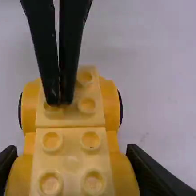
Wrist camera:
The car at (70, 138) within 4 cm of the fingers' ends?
Yes.

